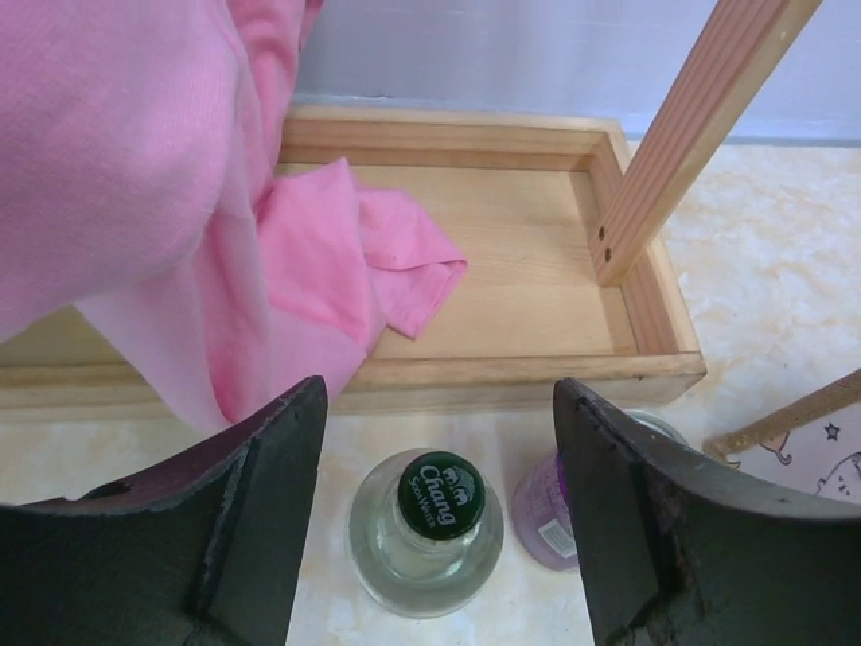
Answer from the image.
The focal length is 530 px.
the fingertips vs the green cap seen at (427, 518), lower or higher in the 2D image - Higher.
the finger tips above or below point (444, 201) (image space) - Below.
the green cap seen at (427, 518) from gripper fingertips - 3.8 centimetres.
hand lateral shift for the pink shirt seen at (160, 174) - Left 4.5 centimetres.
